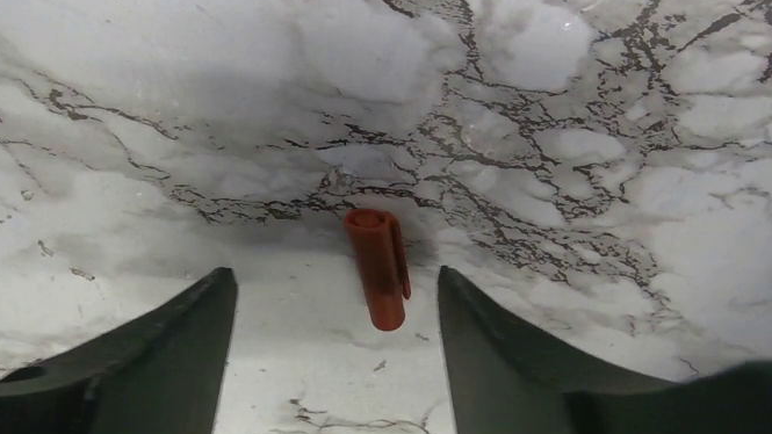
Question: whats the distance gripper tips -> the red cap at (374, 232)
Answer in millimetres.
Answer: 21 millimetres

